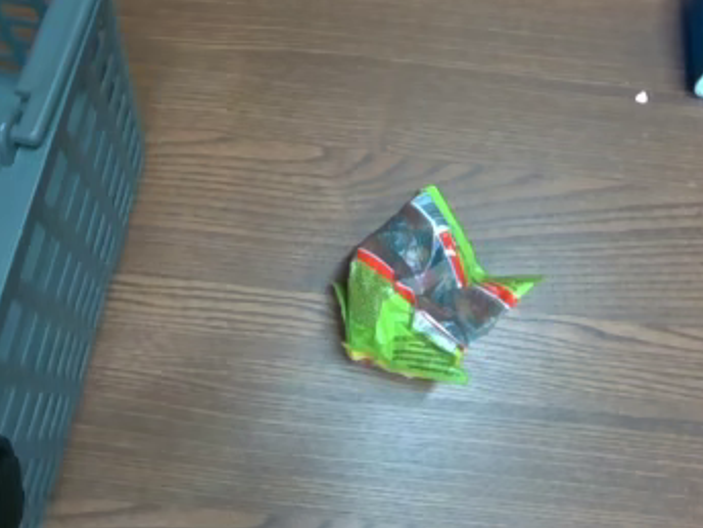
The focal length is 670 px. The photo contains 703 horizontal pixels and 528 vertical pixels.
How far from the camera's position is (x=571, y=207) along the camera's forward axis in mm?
554

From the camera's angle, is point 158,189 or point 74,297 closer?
point 74,297

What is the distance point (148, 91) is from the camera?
55.4 centimetres

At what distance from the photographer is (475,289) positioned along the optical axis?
504 millimetres

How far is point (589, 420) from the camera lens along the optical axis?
1.678ft

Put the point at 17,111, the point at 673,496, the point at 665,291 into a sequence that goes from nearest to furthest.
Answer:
the point at 17,111, the point at 673,496, the point at 665,291

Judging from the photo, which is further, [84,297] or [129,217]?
[129,217]

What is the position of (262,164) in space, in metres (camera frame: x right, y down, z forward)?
(-0.073, -0.082, 0.545)

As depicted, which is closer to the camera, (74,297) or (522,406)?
(74,297)

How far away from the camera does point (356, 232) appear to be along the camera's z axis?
1.759ft

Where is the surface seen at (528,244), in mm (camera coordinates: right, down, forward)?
(145, -16, 543)

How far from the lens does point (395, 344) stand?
0.463 m

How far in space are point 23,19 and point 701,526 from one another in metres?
0.489

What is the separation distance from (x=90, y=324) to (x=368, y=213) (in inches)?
8.85

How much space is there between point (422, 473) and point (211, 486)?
0.153 metres

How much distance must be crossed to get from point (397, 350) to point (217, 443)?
0.490 ft

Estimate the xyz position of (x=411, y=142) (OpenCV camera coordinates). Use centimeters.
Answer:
(5.1, -10.3, 55.8)

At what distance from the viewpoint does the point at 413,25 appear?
1.925 ft

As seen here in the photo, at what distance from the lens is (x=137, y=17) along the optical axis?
0.570 metres

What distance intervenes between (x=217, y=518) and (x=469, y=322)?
0.228 metres

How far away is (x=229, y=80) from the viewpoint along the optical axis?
22.09 inches

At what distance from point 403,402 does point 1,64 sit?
0.409 metres

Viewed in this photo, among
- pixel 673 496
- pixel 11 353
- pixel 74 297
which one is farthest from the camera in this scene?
pixel 673 496
